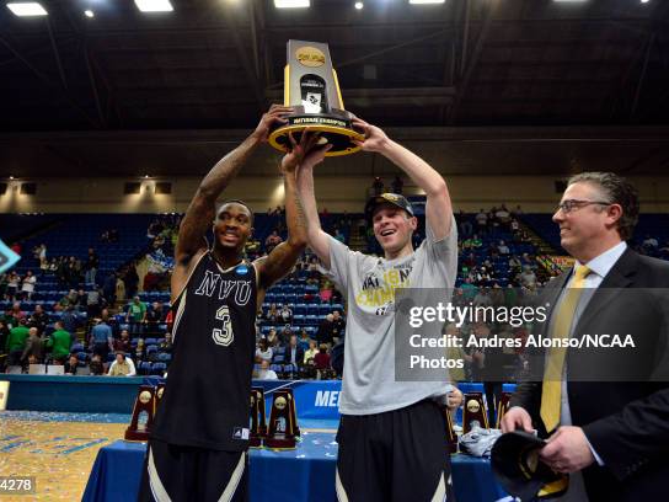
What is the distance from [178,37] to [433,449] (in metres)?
13.4

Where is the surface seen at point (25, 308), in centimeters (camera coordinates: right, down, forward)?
(-914, 169, 1366)

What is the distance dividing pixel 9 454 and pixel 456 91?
1304cm

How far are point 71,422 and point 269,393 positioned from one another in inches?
174

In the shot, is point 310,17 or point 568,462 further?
point 310,17

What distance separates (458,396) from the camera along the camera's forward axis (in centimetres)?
203

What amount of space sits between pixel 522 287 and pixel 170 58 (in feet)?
38.5

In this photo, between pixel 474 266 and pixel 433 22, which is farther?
pixel 474 266

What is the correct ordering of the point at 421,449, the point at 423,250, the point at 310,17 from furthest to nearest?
the point at 310,17 → the point at 423,250 → the point at 421,449

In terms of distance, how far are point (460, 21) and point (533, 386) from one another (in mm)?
12382

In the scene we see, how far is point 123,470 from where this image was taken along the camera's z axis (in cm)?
268

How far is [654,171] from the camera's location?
18.7 meters

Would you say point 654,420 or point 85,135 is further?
point 85,135

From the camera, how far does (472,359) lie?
23.5ft

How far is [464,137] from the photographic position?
15.5 metres

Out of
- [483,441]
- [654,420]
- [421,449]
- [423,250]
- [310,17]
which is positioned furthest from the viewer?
[310,17]

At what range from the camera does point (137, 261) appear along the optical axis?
55.5 ft

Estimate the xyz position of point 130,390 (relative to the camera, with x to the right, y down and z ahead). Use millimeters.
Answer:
(-3500, 2399, 7977)

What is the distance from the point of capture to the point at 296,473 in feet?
8.62

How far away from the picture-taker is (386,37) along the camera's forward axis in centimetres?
1309

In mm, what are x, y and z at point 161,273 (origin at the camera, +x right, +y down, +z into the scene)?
(-5671, 746, 15240)

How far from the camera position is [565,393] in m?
1.55

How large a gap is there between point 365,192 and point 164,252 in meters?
8.34
